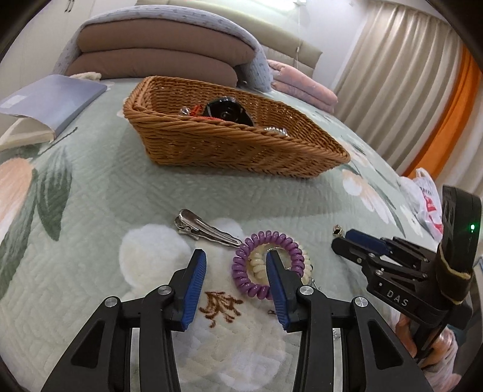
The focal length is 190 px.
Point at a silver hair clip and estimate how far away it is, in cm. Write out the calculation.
Position in the image: (205, 231)
Endpoints: (176, 216), (226, 246)
Apparent size = √((226 − 176)² + (246 − 216)²) = 58 px
Actual size ≈ 4.5 cm
Depth = focal length × actual size ÷ apparent size = 190 × 4.5 ÷ 58 = 14.7 cm
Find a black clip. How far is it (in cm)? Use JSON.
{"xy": [226, 112], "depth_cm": 21.5}
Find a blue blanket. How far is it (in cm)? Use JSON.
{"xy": [163, 57], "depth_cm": 40.5}
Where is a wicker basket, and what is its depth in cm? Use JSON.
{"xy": [211, 145], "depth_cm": 16.1}
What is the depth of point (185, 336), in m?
0.09
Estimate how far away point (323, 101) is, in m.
1.21
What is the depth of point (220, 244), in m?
0.14
